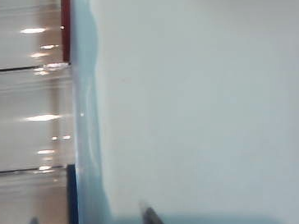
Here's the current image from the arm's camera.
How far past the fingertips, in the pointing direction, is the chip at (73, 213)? 27 mm
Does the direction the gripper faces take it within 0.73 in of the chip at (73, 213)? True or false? false
